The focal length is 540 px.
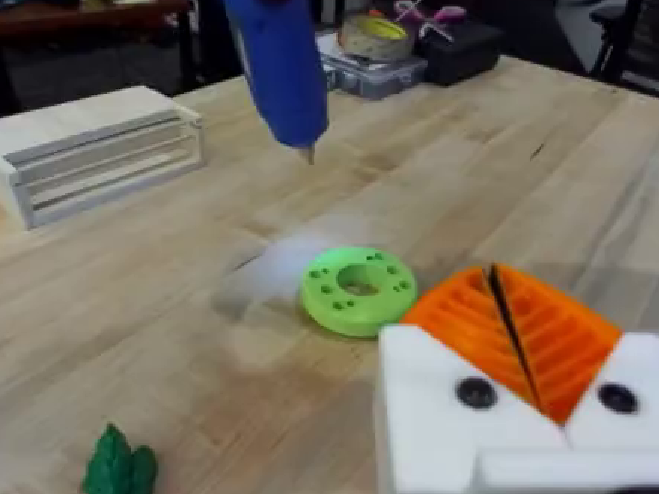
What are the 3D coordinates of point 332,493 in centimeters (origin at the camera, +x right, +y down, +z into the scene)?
(0.2, 13.5, 29.3)

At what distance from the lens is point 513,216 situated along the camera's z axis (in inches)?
20.94

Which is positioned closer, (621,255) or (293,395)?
(293,395)

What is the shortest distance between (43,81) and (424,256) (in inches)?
119.38

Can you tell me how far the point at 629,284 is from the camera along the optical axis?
0.453 metres

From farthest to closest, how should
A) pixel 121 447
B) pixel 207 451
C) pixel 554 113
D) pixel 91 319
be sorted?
pixel 554 113
pixel 91 319
pixel 207 451
pixel 121 447

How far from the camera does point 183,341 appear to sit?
1.240 feet

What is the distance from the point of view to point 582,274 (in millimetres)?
462

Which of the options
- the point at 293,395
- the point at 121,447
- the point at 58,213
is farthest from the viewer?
the point at 58,213

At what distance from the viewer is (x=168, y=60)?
3283mm

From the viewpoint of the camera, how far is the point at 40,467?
30.0 centimetres

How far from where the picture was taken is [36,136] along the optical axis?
1.623 feet

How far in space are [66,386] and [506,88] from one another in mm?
727

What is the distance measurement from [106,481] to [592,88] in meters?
0.869

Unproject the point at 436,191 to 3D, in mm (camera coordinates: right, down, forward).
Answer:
(113, -58, 564)

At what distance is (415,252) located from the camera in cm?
47.5

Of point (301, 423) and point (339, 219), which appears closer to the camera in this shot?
point (301, 423)

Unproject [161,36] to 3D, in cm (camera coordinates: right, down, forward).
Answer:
(-106.0, -133.3, 353.1)

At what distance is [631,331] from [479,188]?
0.726ft

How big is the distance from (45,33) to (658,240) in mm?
1337

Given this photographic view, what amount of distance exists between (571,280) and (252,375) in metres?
0.281

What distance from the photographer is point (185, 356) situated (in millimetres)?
367

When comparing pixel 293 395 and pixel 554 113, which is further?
pixel 554 113
